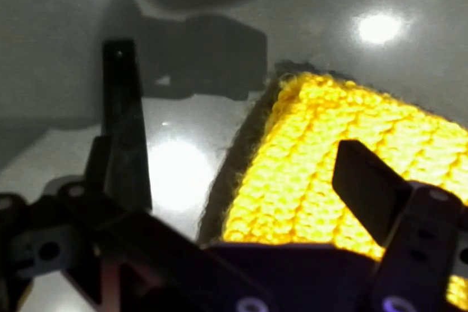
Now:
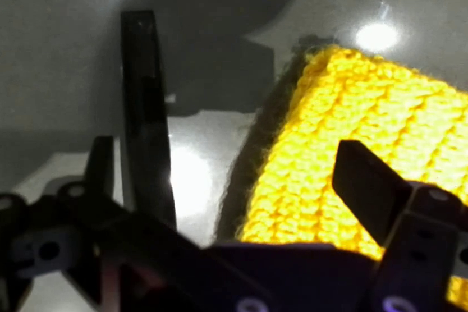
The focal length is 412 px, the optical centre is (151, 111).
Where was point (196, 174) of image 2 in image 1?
[176, 194]
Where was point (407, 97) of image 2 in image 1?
[376, 122]
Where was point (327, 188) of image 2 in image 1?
[302, 206]
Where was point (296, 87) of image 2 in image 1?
[271, 112]
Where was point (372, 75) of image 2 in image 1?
[342, 102]
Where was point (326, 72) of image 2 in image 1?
[298, 100]
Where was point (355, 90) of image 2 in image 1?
[325, 117]
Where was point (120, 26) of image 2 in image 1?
[101, 55]
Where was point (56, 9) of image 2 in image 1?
[39, 40]
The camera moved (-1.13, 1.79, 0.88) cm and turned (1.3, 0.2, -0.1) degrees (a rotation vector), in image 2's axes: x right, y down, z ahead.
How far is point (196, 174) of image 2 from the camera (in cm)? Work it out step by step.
Same point in image 1: (176, 194)
Lens distortion: small
Without the rotation = (176, 194) rotated by (-1.3, -0.2, 0.1) degrees = (175, 204)
Disparity in y = 204 - 174 = 30 px
Pixels from centre = 204 - 111 = 93 px
Depth = (focal length * move down - pixels from centre * move ahead) / disparity = (412 * 1.79 - 93 * 0.88) / 30 = (737.48 - 81.84) / 30 = 655.64 / 30 = 21.9 cm
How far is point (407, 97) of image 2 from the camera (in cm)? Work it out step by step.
Same point in image 1: (376, 122)
Lens distortion: small
Without the rotation = (376, 122) rotated by (-1.3, -0.2, 0.1) degrees = (374, 132)
Disparity in y = 132 - 97 = 35 px
Pixels from centre = 132 - 111 = 21 px
Depth = (focal length * move down - pixels from centre * move ahead) / disparity = (412 * 1.79 - 21 * 0.88) / 35 = (737.48 - 18.48) / 35 = 719 / 35 = 20.5 cm
